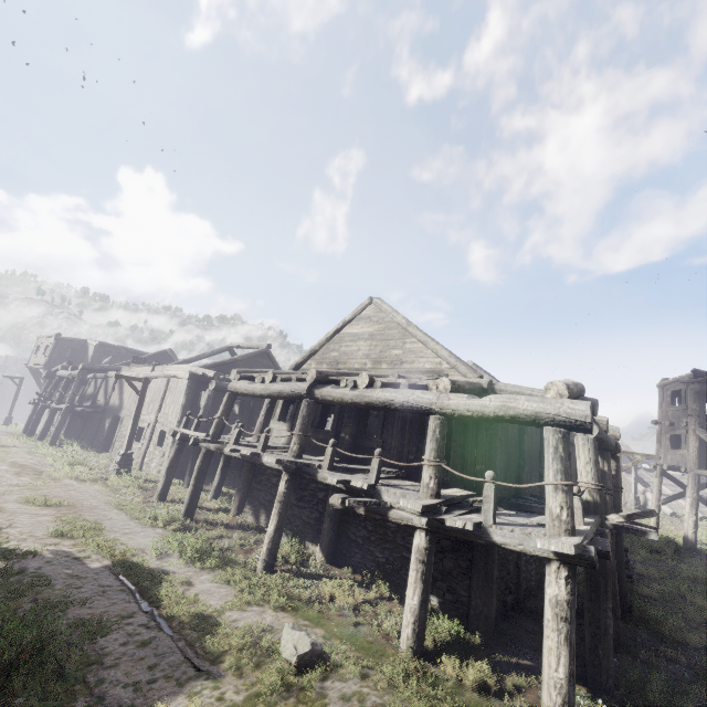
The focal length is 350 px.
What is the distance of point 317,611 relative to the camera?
7539 millimetres

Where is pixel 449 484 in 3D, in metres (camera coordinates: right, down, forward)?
(2.53, 3.47, 9.36)

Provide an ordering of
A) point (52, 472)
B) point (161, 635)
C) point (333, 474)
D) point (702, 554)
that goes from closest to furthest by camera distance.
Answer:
point (161, 635) < point (333, 474) < point (52, 472) < point (702, 554)

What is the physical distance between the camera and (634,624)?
9344 mm

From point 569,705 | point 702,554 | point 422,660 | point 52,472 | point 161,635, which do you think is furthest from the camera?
point 702,554

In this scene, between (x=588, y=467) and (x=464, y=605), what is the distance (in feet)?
14.0

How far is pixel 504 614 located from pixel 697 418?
2141 cm

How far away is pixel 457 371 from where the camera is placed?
1045 cm

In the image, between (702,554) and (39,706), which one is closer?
(39,706)

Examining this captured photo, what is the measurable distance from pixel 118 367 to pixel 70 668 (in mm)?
24027

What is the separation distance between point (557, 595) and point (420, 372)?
6684 mm

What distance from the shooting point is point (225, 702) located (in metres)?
4.75

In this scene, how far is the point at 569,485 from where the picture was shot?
19.6 feet

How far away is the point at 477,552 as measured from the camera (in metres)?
8.30

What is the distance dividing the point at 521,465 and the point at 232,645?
340 inches

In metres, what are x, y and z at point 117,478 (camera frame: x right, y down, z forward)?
(-10.17, 5.41, 15.24)

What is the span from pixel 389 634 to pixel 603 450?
7.05 meters

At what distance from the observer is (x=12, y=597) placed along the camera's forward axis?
625 cm

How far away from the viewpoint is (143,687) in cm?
477

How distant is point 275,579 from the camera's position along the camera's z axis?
8.70 m

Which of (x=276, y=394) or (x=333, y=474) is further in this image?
(x=276, y=394)

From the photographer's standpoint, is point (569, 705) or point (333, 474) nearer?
point (569, 705)

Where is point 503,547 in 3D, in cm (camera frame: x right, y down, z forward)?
(260, 336, 613)
